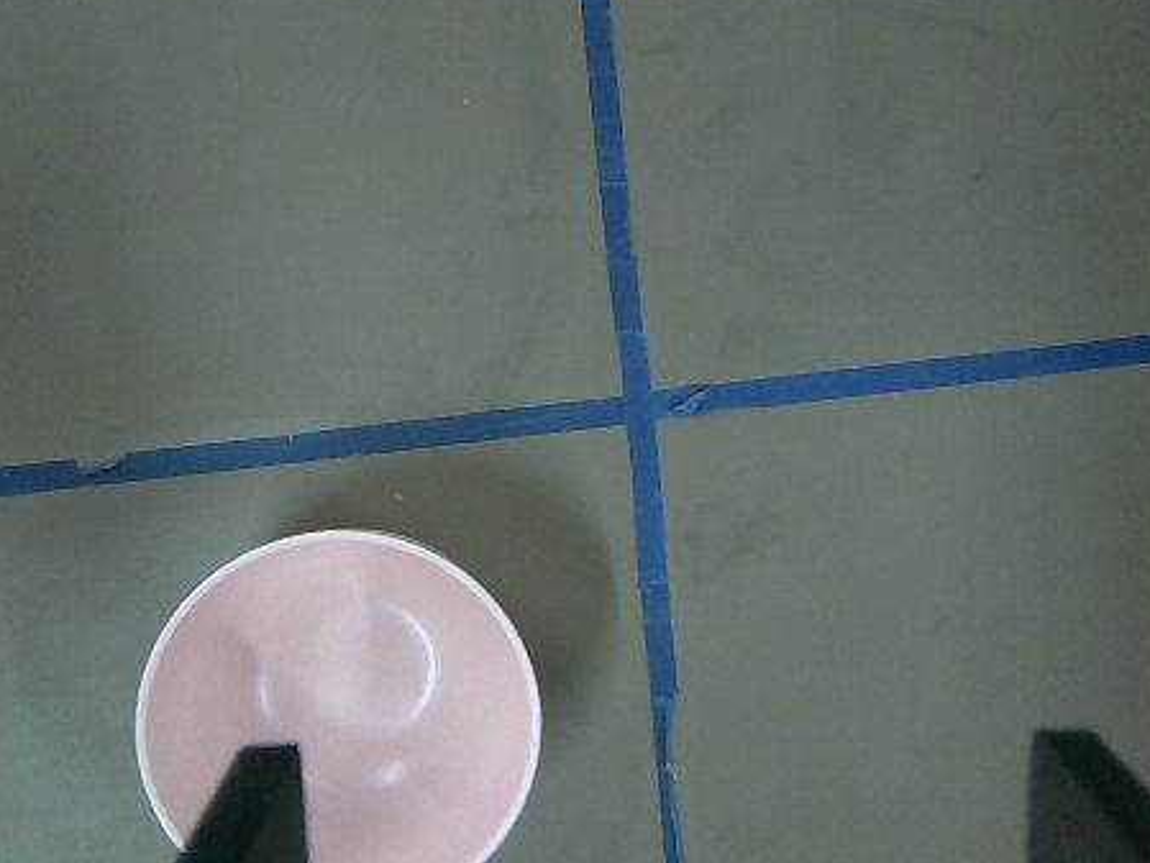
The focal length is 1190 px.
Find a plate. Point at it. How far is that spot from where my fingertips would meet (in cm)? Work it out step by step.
Where the fingertips would meet: pixel (659, 764), depth ≈ 16.0 cm
Plate: pixel (352, 646), depth ≈ 40.5 cm
Ahead = object depth − fingertip depth = 40.5 − 16.0 = 24.5 cm
Right of the fingertips ≈ -8.6 cm
Down from the fingertips ≈ 4.8 cm
Distance = √(ahead² + right² + down²) = √(24.5² + (-8.6)² + 4.8²) = 26.4 cm
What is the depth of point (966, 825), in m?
0.415
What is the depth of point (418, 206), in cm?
39.3
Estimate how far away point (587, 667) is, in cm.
40.8
